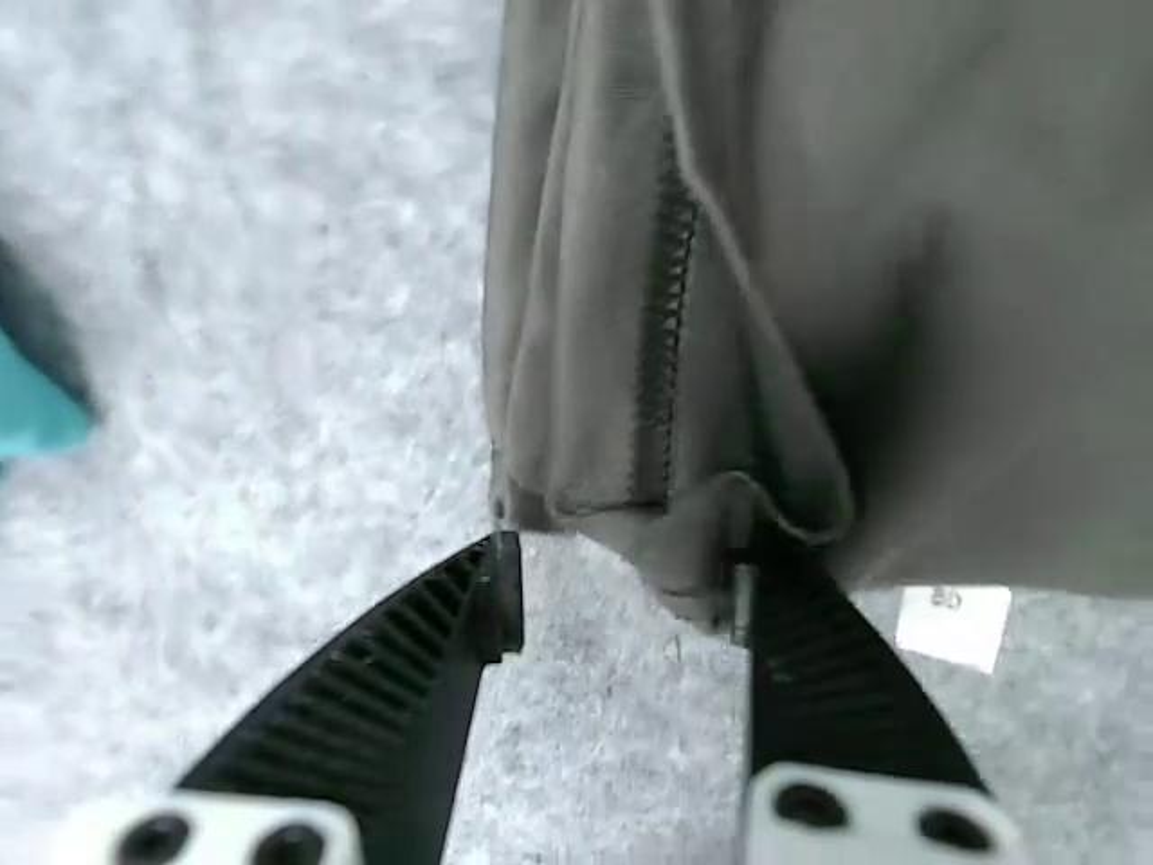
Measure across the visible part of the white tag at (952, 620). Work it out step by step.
Actual size ≈ 2.1 cm
Endpoints: (900, 608), (1002, 632)
Size in the image = √((1002 - 900)² + (632 - 608)²) = 105 px
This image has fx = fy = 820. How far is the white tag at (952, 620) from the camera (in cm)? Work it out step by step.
Depth = focal length · actual size / size in the image = 820 · 2.1 / 105 = 16.4 cm
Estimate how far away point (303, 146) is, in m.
0.112
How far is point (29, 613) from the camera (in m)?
0.154
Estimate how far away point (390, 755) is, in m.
0.084
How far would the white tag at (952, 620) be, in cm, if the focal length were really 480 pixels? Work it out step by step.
Depth = focal length · actual size / size in the image = 480 · 2.1 / 105 = 9.6 cm
